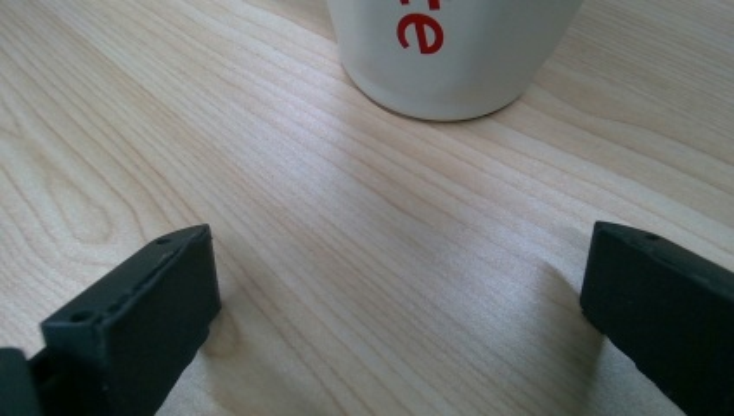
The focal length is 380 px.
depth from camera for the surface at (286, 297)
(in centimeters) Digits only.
9.6
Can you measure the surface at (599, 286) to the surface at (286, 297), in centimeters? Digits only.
7.2
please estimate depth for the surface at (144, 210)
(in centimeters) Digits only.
10.7
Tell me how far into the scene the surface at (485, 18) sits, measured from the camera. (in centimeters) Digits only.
8.3
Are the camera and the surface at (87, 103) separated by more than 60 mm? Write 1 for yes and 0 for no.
1
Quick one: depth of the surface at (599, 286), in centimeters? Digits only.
7.9
